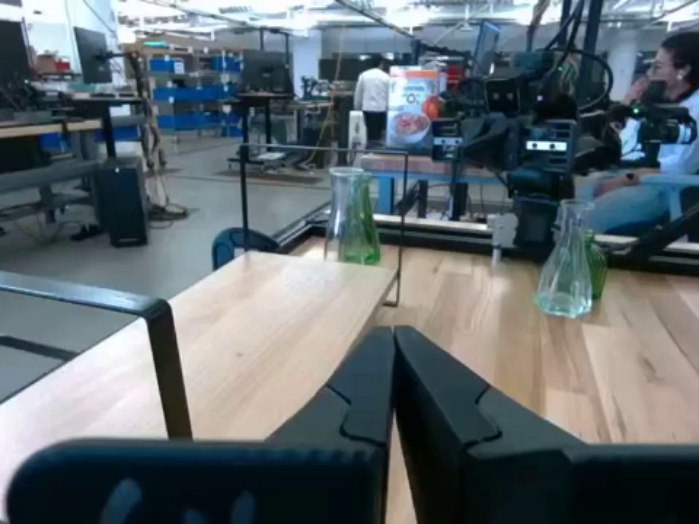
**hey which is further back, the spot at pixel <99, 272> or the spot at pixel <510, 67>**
The spot at pixel <99, 272>.

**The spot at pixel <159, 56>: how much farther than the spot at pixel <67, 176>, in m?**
~1.37 m.

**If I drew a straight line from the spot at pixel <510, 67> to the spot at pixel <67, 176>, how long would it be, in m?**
~3.61 m.

